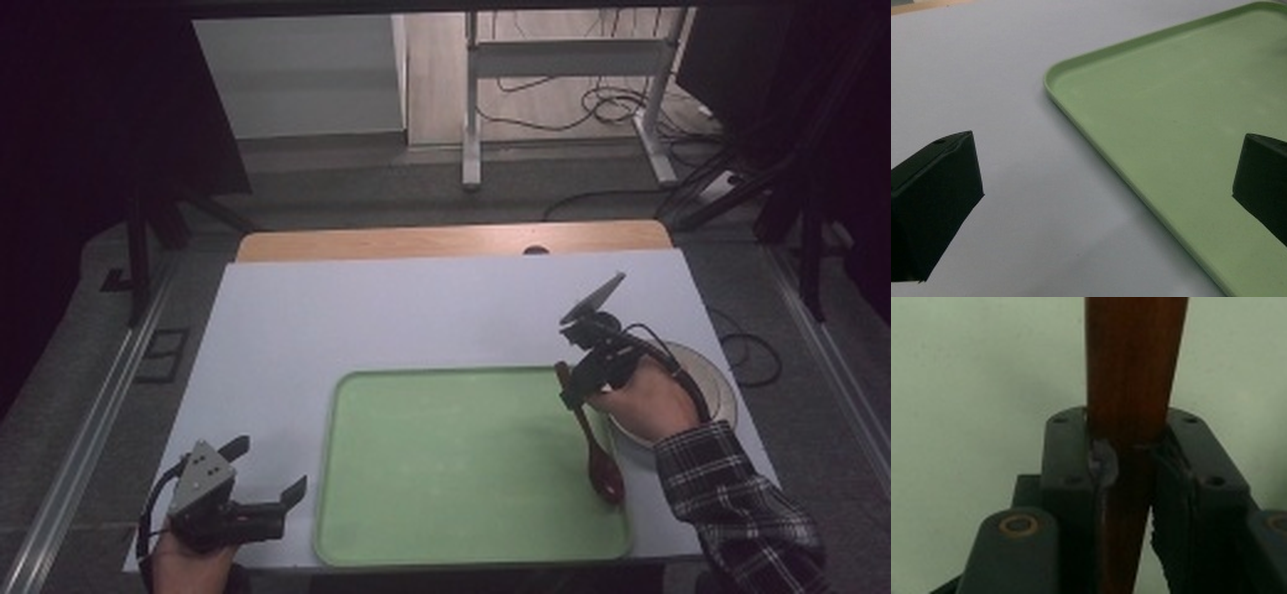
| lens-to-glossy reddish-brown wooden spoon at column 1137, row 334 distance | 8.2 centimeters |
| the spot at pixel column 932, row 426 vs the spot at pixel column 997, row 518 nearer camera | the spot at pixel column 997, row 518 |
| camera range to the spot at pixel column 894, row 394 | 18.7 centimeters |
